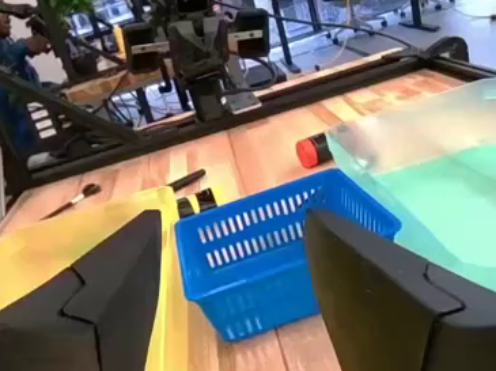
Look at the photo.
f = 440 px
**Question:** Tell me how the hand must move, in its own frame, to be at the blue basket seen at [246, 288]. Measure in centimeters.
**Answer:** Right: 2.0 cm, down: 12.6 cm, forward: 14.6 cm

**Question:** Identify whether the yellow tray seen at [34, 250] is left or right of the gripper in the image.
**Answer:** Left

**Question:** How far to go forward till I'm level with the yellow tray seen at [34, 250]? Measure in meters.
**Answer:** 0.302 m

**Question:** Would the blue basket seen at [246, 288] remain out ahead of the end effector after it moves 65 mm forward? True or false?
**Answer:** True

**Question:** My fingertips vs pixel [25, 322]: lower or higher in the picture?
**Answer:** Higher

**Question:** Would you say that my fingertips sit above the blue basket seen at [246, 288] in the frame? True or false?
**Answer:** True

